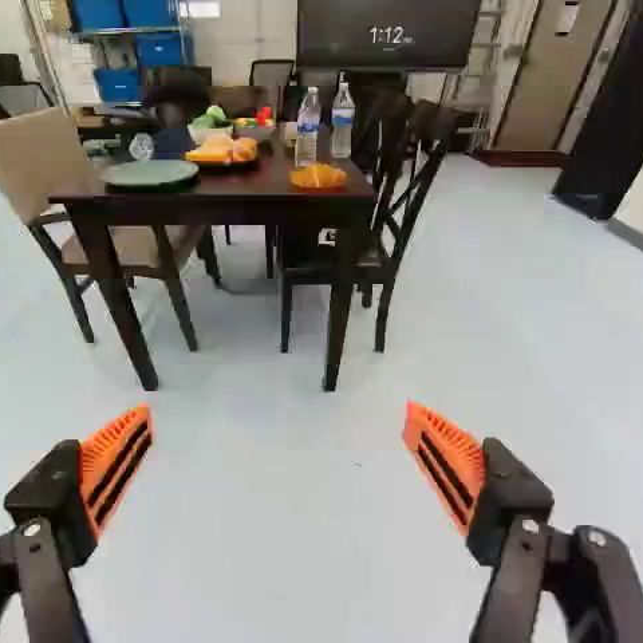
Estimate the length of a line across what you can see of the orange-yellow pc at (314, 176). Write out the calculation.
True size ≈ 13.7 cm
Endpoints: (290, 176), (346, 176)
Apparent size = 346 - 290 = 56 px
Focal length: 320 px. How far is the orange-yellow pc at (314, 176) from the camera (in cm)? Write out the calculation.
Distance = focal length * true size / apparent size = 320 * 13.7 / 56 = 78.3 cm
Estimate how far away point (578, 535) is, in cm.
10.2
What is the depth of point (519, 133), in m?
4.491
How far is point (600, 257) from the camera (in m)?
2.071
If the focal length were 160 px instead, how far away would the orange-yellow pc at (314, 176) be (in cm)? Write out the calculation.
Distance = focal length * true size / apparent size = 160 * 13.7 / 56 = 39.1 cm
